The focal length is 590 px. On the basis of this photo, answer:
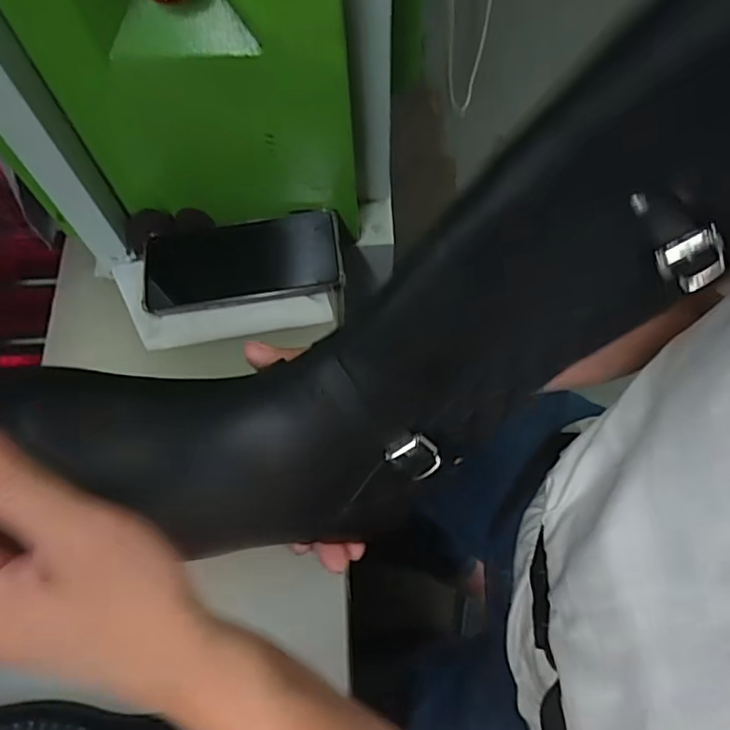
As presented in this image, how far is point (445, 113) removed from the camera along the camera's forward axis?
1491 mm

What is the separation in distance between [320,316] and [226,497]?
0.708 feet

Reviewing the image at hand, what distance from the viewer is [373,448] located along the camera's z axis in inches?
11.81

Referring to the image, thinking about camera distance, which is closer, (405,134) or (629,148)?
(629,148)

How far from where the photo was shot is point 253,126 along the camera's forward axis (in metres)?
0.431

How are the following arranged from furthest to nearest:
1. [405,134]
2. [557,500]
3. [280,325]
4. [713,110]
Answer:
[405,134] → [280,325] → [557,500] → [713,110]

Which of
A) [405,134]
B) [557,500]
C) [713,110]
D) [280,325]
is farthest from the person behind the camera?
[405,134]

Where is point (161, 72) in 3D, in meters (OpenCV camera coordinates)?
(-0.130, -0.188, 0.384)

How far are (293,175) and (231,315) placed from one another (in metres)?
0.123

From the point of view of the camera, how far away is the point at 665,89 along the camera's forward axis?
18.0 cm

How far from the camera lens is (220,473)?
29.8 centimetres

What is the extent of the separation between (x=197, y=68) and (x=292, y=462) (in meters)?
0.264

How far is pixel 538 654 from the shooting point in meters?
0.418

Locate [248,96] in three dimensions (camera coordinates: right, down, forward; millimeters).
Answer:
(-79, -183, 406)

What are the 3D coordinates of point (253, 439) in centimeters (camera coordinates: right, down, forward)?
(-5.5, 3.7, 29.1)

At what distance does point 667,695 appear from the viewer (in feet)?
0.912

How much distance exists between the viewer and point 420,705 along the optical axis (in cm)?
48.7

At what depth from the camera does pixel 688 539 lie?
0.271 metres

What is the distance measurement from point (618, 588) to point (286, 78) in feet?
1.236

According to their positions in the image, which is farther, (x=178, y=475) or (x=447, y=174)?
(x=447, y=174)

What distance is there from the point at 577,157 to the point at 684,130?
0.110ft

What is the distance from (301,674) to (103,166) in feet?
1.273

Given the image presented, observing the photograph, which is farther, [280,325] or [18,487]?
[280,325]
